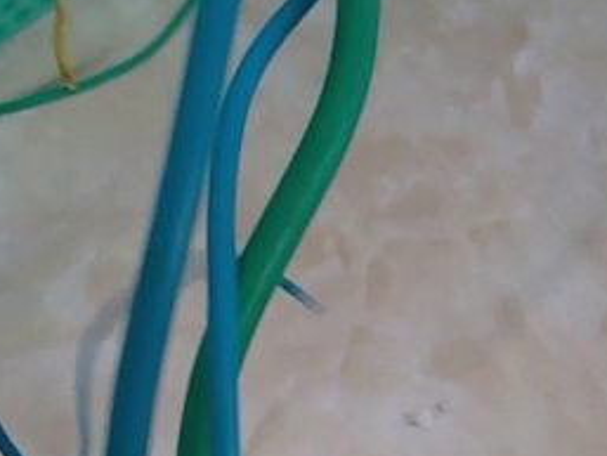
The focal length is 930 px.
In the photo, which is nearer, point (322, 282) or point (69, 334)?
point (69, 334)

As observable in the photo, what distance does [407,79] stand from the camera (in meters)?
0.329

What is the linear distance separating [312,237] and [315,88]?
0.058 m

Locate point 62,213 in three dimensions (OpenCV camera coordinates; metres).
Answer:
(-0.067, -0.004, 0.253)

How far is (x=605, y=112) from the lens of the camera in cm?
35.5

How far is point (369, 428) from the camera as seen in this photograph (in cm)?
25.3

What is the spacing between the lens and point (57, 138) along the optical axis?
0.265 m

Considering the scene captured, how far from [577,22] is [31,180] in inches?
8.93

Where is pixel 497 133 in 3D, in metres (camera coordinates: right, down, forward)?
(0.064, -0.032, 0.330)

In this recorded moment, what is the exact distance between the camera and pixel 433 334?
0.277m

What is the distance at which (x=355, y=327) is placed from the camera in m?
0.269

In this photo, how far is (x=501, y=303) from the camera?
0.292 meters

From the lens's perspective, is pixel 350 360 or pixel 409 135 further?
pixel 409 135

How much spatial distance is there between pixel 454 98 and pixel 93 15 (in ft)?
0.412

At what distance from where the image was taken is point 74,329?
23.7 cm

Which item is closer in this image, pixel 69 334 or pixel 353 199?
pixel 69 334

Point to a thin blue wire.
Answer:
[128,426]
